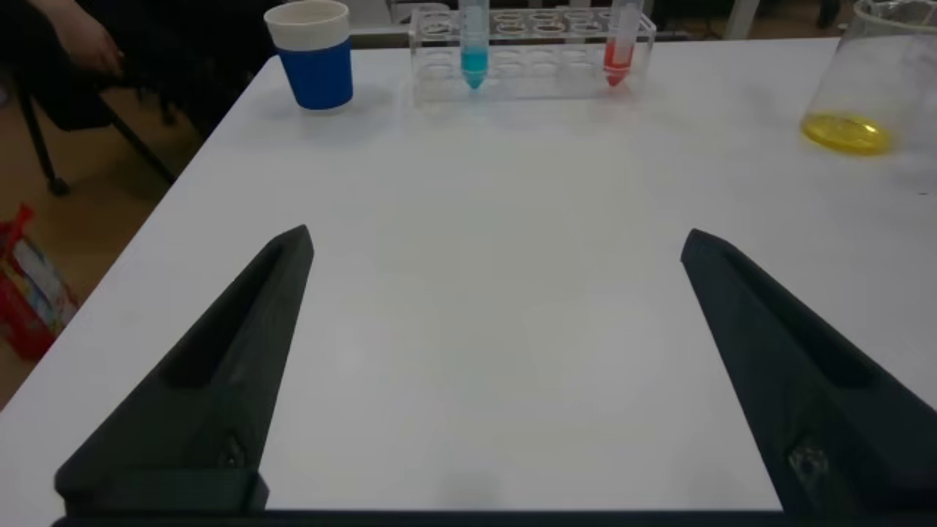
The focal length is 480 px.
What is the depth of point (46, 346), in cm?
110.1
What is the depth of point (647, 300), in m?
0.294
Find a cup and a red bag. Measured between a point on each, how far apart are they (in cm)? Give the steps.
Cup: pixel (316, 38), depth: about 42.5 cm
Red bag: pixel (37, 299), depth: about 105.5 cm
Gap across the image: about 87.2 cm
Depth gap = 105.5 - 42.5 = 63.0 cm
Straight-line distance = sqrt(gap across the image^2 + depth gap^2) = sqrt(87.2^2 + 63.0^2) = 107.6 cm
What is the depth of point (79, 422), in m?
0.242
